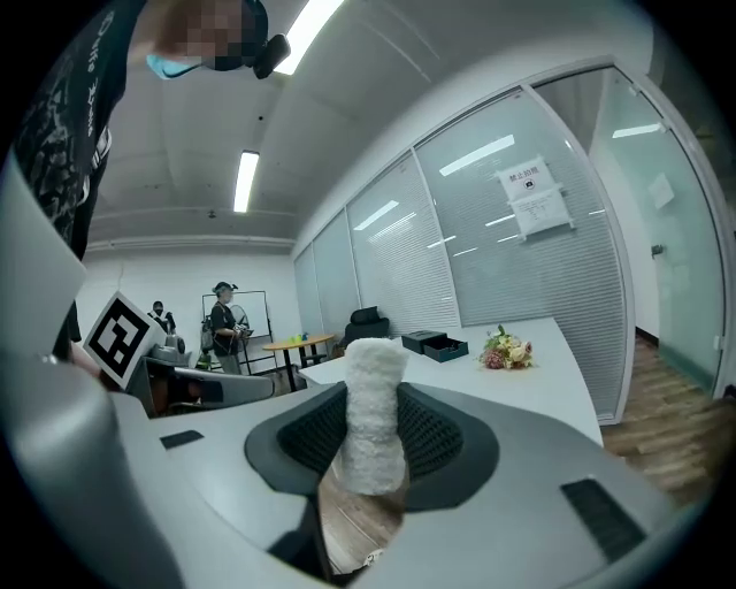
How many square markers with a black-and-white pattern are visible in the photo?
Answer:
There is one square marker with a black-and-white pattern.
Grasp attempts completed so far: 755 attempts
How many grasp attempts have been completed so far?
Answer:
A total of 755 grasp attempts have been completed so far.
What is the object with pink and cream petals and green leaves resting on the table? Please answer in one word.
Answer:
Bouquet
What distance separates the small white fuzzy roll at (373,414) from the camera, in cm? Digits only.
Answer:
9
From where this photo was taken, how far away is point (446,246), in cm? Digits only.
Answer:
124
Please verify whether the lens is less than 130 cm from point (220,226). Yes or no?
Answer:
No
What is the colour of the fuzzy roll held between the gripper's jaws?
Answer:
White
